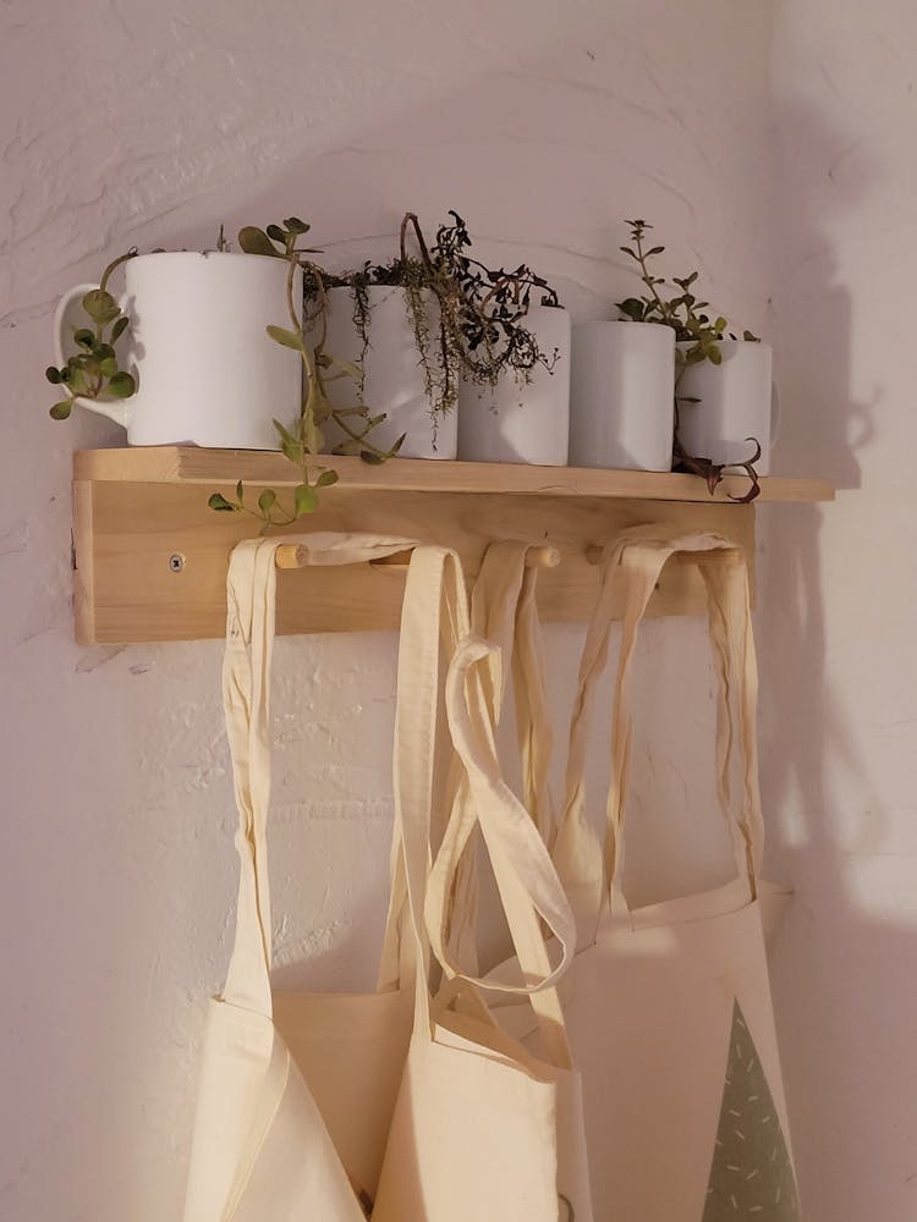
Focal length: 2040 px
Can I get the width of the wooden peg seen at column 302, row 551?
1.0 centimetres
